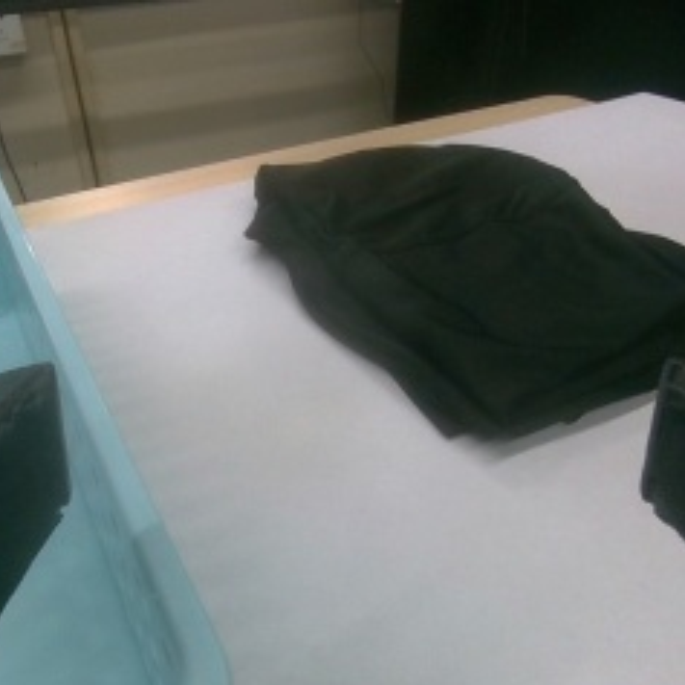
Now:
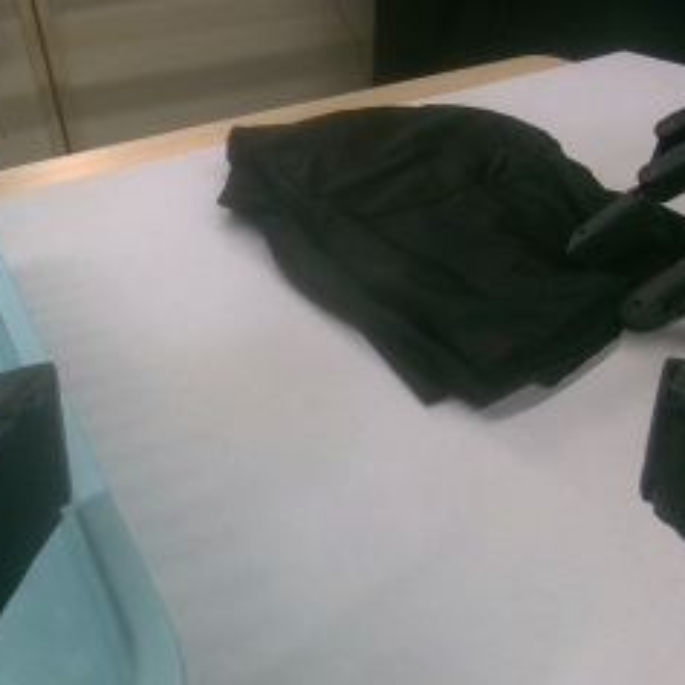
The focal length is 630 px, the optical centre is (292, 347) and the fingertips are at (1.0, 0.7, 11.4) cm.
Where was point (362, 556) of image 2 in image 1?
[382, 582]
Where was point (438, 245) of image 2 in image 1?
[456, 281]
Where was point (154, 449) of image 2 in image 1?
[184, 473]
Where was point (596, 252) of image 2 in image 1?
[614, 293]
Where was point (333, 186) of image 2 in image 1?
[356, 221]
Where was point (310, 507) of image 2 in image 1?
[332, 533]
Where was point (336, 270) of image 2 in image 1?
[357, 304]
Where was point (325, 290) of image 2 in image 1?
[344, 324]
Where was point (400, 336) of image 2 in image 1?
[415, 372]
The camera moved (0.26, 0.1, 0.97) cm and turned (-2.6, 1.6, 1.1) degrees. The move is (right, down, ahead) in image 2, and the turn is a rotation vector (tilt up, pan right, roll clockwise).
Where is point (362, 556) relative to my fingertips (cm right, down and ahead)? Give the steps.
Same point in image 1: (382, 582)
Lens distortion: small
Without the rotation = (382, 582) rotated by (2.6, -1.6, -1.1) degrees = (367, 548)
Shift in y = 548 − 556 = -8 px, too small to triangulate
Estimated depth ≈ 18.7 cm
Right of the camera = (x − centre x) × depth ÷ focal length = (362 − 292) × 18.7 ÷ 630 = 2.1 cm
Down from the camera = (y − centre y) × depth ÷ focal length = (556 − 347) × 18.7 ÷ 630 = 6.2 cm
From the fingertips = (right, down, depth) − fingertips = (2.1, 6.2, 18.7) − (1.0, 0.7, 11.4) = (1.1, 5.5, 7.3) cm
If I closed now, would that point be between the fingertips? no
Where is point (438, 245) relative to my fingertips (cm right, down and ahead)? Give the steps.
Same point in image 1: (456, 281)
Lens distortion: small
Without the rotation = (456, 281) rotated by (2.6, -1.6, -1.1) degrees = (437, 250)
Shift in y = 250 − 245 = 5 px, too small to triangulate
Estimated depth ≈ 29.3 cm
Right of the camera = (x − centre x) × depth ÷ focal length = (438 − 292) × 29.3 ÷ 630 = 6.8 cm
Down from the camera = (y − centre y) × depth ÷ focal length = (245 − 347) × 29.3 ÷ 630 = -4.7 cm
From the fingertips = (right, down, depth) − fingertips = (6.8, -4.7, 29.3) − (1.0, 0.7, 11.4) = (5.8, -5.4, 17.9) cm
If I closed now, would that point be between the fingertips? no
